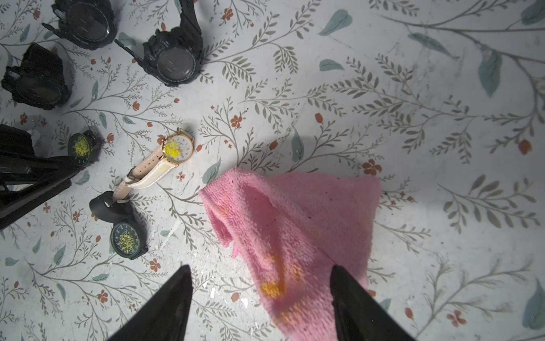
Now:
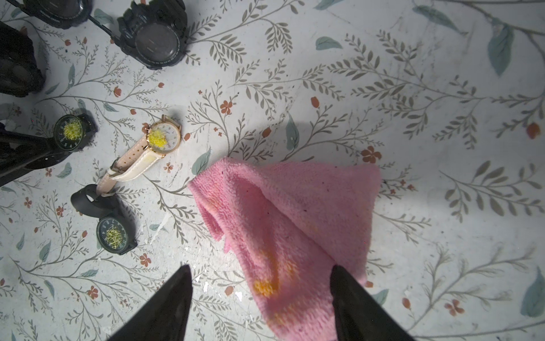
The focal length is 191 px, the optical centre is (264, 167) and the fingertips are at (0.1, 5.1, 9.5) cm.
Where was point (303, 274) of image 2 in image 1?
[308, 277]
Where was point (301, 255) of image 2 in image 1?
[306, 259]
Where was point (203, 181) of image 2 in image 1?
[214, 189]
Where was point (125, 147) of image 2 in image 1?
[141, 157]
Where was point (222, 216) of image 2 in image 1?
[231, 222]
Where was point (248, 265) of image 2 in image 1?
[256, 268]
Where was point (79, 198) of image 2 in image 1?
[97, 203]
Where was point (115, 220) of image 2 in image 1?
[128, 225]
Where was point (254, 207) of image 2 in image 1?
[262, 214]
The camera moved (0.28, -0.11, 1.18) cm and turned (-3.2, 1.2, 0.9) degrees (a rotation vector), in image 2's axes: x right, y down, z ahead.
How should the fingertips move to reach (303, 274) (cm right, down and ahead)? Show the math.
In image 1: (308, 277)
Lens distortion: small
With the camera's turn undone = (308, 277) rotated by (3.2, -1.2, -0.9) degrees = (304, 262)
Parallax in y = 262 - 274 = -12 px
Pixels from centre = 262 - 167 = 95 px
Depth = (focal length * move down - pixels from centre * move ahead) / parallax = (191 * (-0.11) - 95 * 1.18) / (-12) = (-21.01 - 112.1) / (-12) = -133.11 / (-12) = 11.1 cm
Right of the camera: about 2.3 cm
Down from the camera: about 5.8 cm
From the fingertips = (right, down, depth) - fingertips = (2.3, 5.8, 11.1) - (0.1, 5.1, 9.5) = (2.2, 0.7, 1.6) cm
Is that point where the fingertips would close? maybe
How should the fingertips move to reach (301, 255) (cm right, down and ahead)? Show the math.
In image 1: (306, 259)
Lens distortion: small
With the camera's turn undone = (306, 259) rotated by (3.2, -1.2, -0.9) degrees = (302, 245)
Parallax in y = 245 - 255 = -10 px
Pixels from centre = 245 - 167 = 78 px
Depth = (focal length * move down - pixels from centre * move ahead) / parallax = (191 * (-0.11) - 78 * 1.18) / (-10) = (-21.01 - 92.04) / (-10) = -113.05 / (-10) = 11.3 cm
Right of the camera: about 2.2 cm
Down from the camera: about 4.8 cm
From the fingertips = (right, down, depth) - fingertips = (2.2, 4.8, 11.3) - (0.1, 5.1, 9.5) = (2.1, -0.3, 1.8) cm
Is that point where the fingertips would close? no
